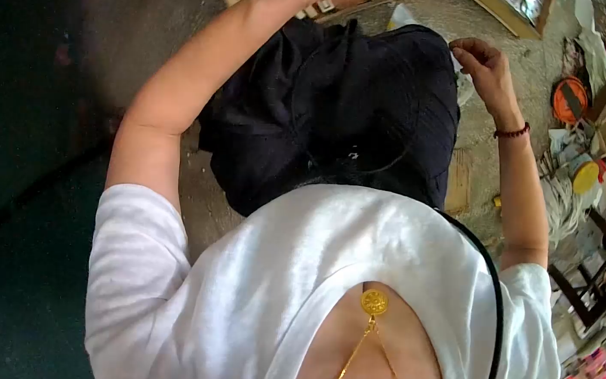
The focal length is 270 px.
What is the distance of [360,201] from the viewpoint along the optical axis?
0.772ft

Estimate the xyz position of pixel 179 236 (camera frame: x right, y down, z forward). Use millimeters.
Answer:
(-98, 38, 192)

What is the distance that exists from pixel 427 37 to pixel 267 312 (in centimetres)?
42.6

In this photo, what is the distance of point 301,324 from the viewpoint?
0.158m

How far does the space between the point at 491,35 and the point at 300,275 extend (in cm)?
76.9

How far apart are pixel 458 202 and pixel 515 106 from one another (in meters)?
0.597

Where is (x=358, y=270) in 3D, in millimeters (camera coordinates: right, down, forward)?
(43, 65, 200)

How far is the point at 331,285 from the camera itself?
0.186 m

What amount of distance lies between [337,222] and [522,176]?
9.71 inches

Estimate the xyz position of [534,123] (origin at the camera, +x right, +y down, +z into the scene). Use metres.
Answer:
(0.723, -0.191, 0.575)

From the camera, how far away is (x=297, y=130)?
34.3cm

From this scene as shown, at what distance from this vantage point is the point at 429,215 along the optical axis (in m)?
0.219

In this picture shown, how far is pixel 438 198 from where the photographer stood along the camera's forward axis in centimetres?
41.6

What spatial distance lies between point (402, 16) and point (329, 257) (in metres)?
0.614

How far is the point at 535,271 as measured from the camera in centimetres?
21.6

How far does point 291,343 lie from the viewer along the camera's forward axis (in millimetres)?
147

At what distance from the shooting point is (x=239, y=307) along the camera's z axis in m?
0.166
